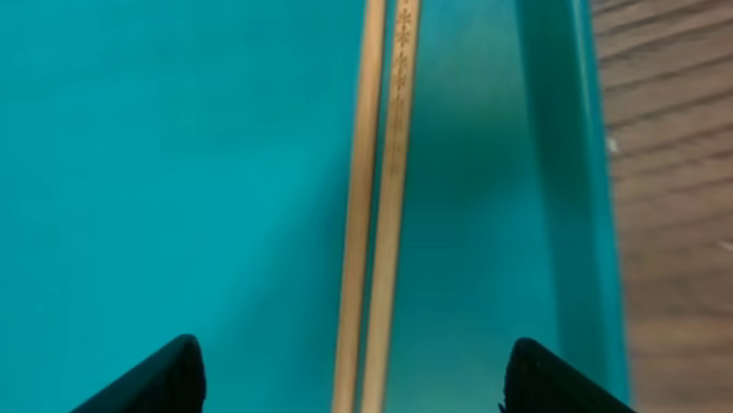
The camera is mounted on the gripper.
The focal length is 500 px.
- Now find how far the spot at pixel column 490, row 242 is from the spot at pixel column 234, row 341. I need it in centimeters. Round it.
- ~9 centimeters.
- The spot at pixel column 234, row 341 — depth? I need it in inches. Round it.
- ~7 inches.
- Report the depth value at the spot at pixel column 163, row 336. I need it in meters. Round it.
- ~0.18 meters.
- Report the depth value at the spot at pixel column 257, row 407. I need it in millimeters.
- ~178 millimeters.
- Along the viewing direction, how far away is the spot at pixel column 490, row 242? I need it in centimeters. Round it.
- ~16 centimeters.
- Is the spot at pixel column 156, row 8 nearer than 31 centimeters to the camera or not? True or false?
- True.
